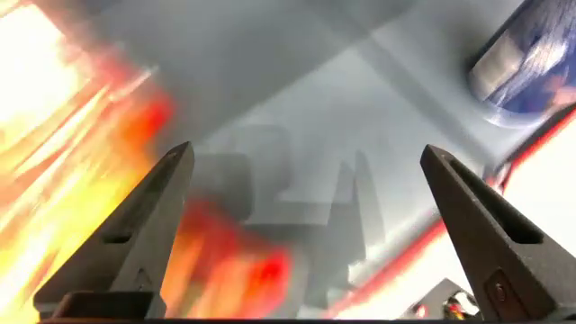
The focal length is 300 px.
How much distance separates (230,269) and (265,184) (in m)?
0.061

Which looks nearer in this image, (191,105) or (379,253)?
(379,253)

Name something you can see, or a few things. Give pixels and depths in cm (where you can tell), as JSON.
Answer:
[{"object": "red bag", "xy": [54, 117]}, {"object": "blue can", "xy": [531, 63], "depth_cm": 16.9}]

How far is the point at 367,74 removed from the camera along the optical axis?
0.235 metres

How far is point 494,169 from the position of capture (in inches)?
8.15

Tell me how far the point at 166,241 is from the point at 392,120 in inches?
7.15

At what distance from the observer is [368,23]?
0.827 feet

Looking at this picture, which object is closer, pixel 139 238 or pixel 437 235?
pixel 139 238

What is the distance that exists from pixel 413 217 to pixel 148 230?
0.545 feet

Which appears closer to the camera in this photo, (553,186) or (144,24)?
(553,186)

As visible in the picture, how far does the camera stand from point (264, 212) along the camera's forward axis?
0.648 feet

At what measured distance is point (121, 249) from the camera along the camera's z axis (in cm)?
7.3

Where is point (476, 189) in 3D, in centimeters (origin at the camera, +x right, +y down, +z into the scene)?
(6.3, 0.7, 9.8)

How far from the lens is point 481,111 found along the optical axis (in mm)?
221

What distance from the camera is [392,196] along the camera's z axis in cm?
20.0

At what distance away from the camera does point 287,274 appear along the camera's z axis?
0.598ft

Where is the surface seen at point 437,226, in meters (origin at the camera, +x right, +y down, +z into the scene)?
(0.100, 0.038, 0.195)

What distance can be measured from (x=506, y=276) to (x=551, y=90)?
0.167 metres
